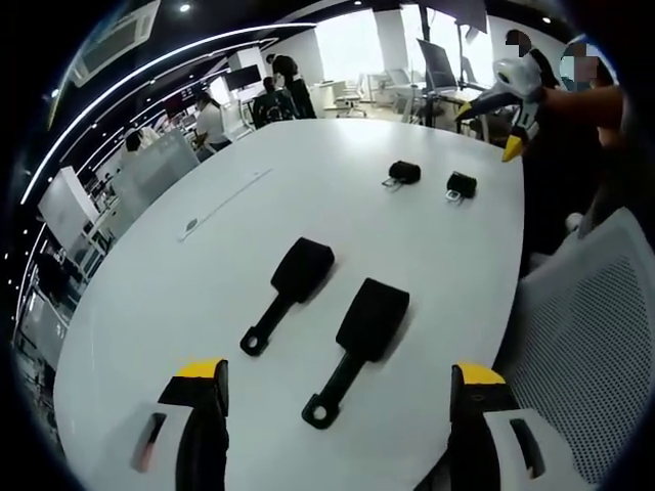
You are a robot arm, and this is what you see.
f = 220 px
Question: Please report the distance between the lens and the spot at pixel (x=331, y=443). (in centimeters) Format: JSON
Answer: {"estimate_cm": 14.9}

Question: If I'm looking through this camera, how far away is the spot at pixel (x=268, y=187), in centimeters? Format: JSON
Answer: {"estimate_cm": 43.9}

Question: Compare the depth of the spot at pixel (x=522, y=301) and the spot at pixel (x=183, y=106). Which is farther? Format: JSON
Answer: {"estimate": "spot at pixel (x=183, y=106)"}

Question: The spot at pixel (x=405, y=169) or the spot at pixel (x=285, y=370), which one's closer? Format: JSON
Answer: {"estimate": "spot at pixel (x=285, y=370)"}

